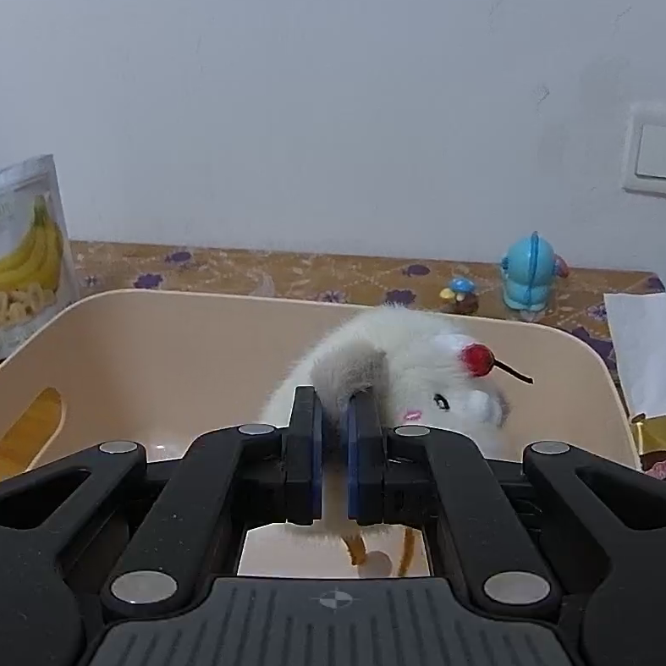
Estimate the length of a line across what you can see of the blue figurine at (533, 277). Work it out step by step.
Actual span: about 5.0 cm
Edge pixels: (500, 268), (555, 284)
Apparent span = sqrt((555 - 500)^2 + (284 - 268)^2) = 57 px
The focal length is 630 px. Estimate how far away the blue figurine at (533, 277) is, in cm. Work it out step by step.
Depth = focal length * actual span / apparent span = 630 * 5.0 / 57 = 55.3 cm
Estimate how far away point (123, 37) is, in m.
0.576
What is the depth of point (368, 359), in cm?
12.8
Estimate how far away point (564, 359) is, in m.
0.301
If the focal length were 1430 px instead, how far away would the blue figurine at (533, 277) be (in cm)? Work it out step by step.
Depth = focal length * actual span / apparent span = 1430 * 5.0 / 57 = 125.4 cm
